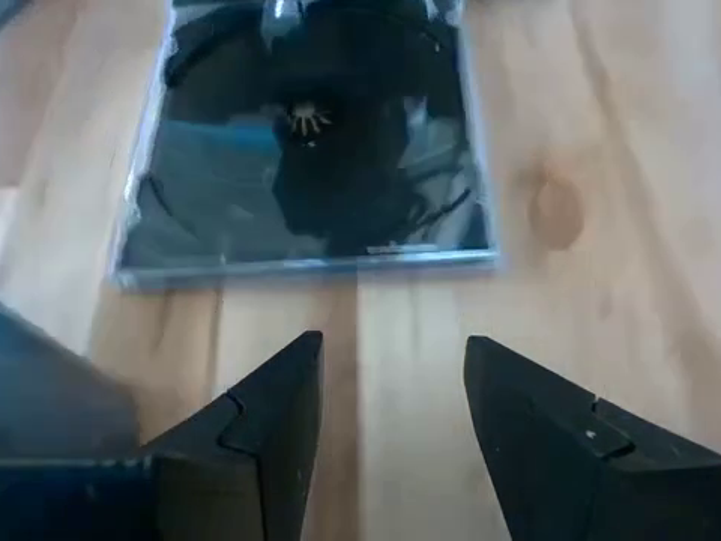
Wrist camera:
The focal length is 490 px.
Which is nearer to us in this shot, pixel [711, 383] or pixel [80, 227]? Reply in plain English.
Going with pixel [711, 383].

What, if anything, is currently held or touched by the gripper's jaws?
Nothing visible; the jaws are open

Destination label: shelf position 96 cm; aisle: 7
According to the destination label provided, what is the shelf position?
The shelf position is 96 cm.

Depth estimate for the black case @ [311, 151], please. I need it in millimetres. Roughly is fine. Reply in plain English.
Its depth is about 171 millimetres.

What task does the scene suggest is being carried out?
The gripper appears to be positioned to approach or handle a flat disc case on a wooden surface.

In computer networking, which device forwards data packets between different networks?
A router

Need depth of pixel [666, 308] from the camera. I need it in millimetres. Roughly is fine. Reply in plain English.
It's about 137 millimetres away.

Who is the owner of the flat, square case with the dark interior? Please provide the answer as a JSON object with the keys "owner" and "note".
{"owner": null, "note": "The owner cannot be determined from the photo."}

